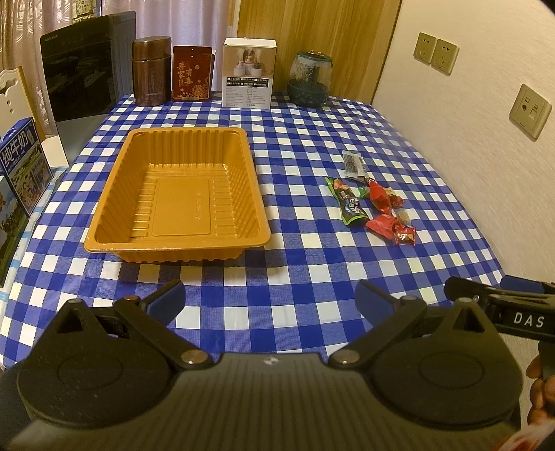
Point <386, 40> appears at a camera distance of 65.5 centimeters.
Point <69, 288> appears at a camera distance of 25.2 centimeters.
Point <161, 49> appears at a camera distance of 53.2 centimeters.
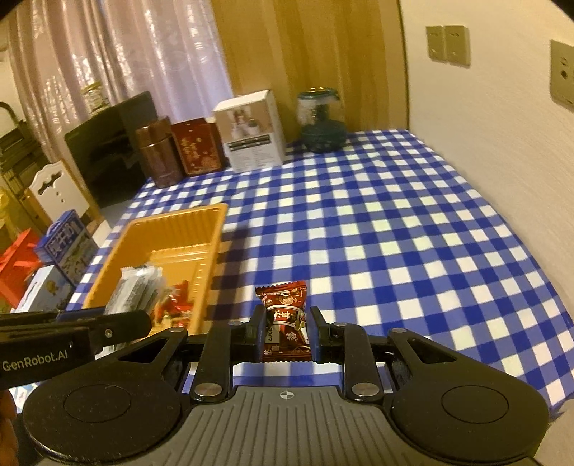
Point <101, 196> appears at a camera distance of 92.5 centimeters.
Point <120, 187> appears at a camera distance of 90.5 centimeters.
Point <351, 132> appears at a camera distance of 74.7 centimeters.
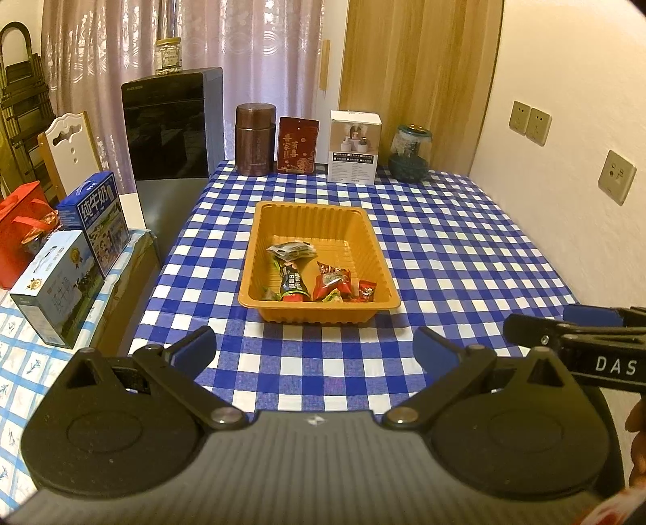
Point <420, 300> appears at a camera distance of 48.3 centimeters.
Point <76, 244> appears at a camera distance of 64.9 centimeters.
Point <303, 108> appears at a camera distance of 159.7 centimeters.
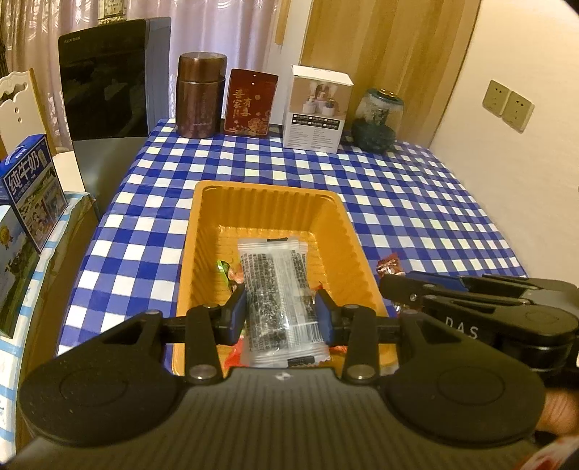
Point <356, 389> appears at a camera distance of 5.3 centimeters.
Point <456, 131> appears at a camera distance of 68.1 centimeters.
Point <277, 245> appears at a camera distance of 17.4 centimeters.
